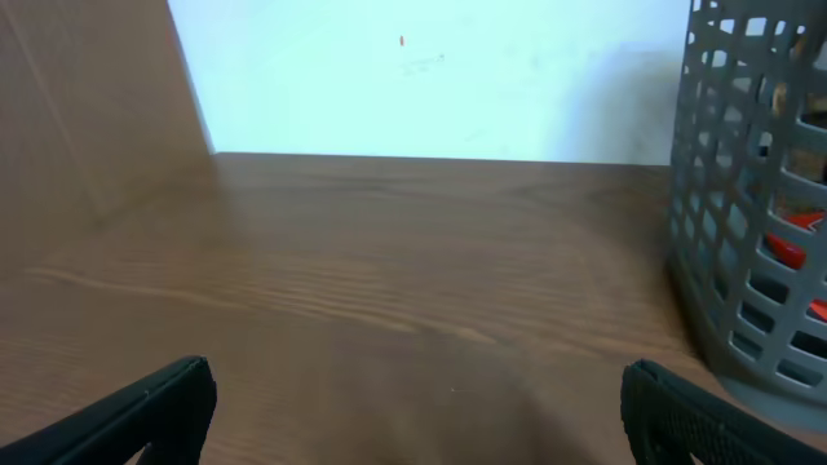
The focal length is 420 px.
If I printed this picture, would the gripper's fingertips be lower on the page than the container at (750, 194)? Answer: Yes.
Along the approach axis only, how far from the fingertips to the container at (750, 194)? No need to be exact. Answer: 13 cm forward.
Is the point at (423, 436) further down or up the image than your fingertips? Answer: In the image, the point at (423, 436) appears further down.
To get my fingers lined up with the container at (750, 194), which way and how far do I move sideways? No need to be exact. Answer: Looks like 17 cm to the right.
